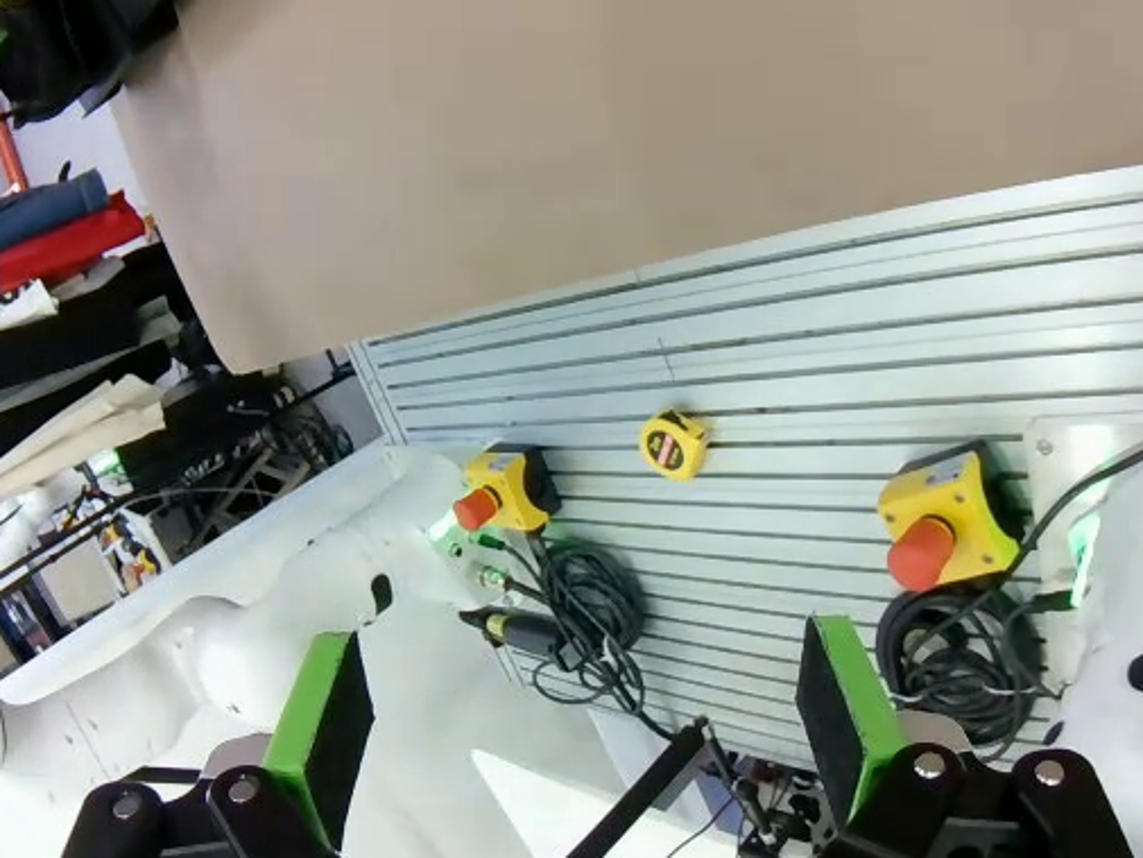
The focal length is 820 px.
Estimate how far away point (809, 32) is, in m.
0.340
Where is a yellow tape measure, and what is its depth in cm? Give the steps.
Pixel: (673, 438)
Opposite edges: (644, 430), (703, 460)
Apparent span = √((703 − 644)² + (460 − 430)²) = 66 px
Actual span ≈ 6.0 cm
Distance = focal length × actual span / apparent span = 820 × 6.0 / 66 = 74.5 cm
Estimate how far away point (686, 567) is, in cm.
80.5
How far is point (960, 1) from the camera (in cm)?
28.7
